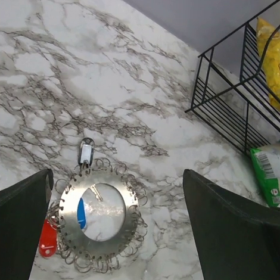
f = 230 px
<question>How far does the blue key at (81, 214) sit from the gripper fingertips? Give it in cm. Leave out the unit.</question>
<answer>21.6</answer>
<question>how far is the hand from the red key at (47, 239) at the finger tips
Give it in cm. Leave out the unit.</question>
<answer>21.3</answer>
